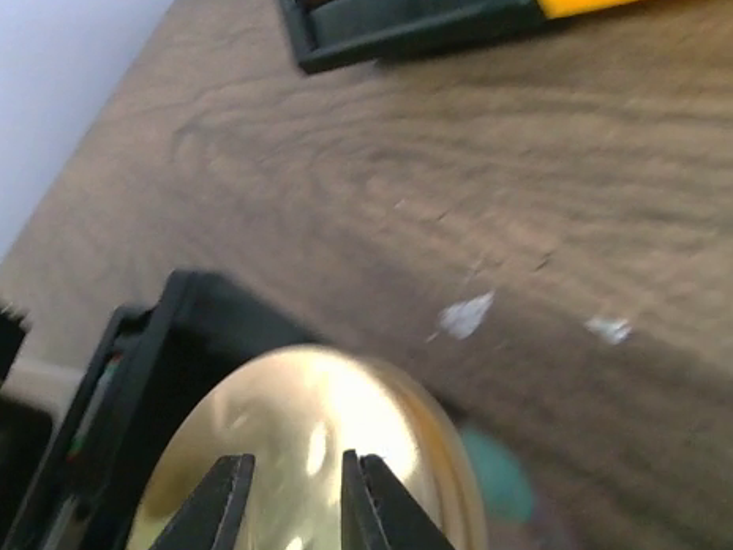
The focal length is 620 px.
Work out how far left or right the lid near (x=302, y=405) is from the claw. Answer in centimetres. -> That's 0.1 centimetres to the right.
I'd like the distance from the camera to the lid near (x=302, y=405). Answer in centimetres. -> Roughly 12.5 centimetres from the viewpoint.
